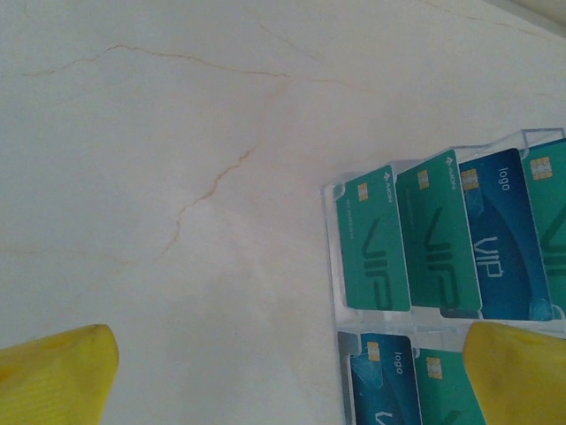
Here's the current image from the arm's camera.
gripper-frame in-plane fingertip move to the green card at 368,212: 52 mm right; 25 mm down.
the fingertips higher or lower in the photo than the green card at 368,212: Lower.
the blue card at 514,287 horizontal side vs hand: Right.
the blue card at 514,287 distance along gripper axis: 70 mm.
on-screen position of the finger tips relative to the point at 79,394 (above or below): Above.
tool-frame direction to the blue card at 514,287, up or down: Down.
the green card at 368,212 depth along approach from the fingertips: 131 mm.
